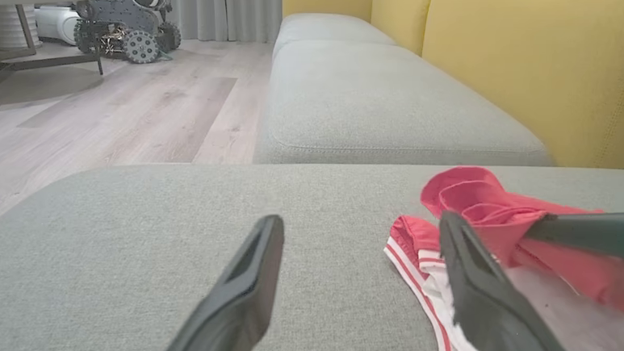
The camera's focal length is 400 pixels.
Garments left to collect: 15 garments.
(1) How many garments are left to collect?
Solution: There are 15 garments left to collect.
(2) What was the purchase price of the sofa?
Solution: The price of the sofa cannot be determined from the photo.
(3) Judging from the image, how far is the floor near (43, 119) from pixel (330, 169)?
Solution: around 164.7 centimetres
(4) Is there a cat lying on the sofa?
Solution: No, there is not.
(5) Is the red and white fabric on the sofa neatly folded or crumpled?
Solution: It is crumpled.
